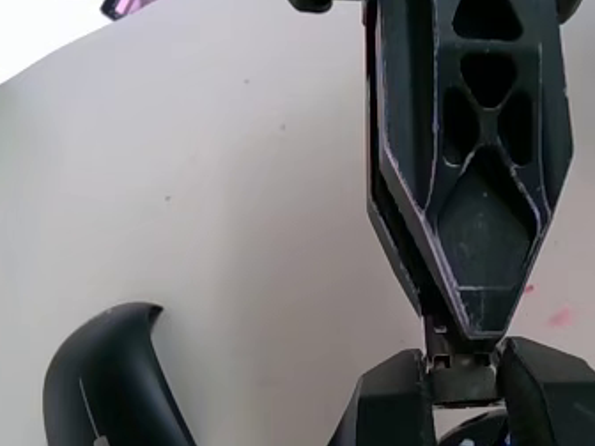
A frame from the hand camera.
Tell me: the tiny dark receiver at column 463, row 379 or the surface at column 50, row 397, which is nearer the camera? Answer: The tiny dark receiver at column 463, row 379
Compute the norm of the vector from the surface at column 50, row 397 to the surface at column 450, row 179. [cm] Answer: 25 centimetres
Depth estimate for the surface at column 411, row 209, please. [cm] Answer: 10 centimetres
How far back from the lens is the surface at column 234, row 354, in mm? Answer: 287 millimetres
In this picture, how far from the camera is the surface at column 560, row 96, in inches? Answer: 4 inches
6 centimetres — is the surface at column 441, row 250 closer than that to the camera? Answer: Nope
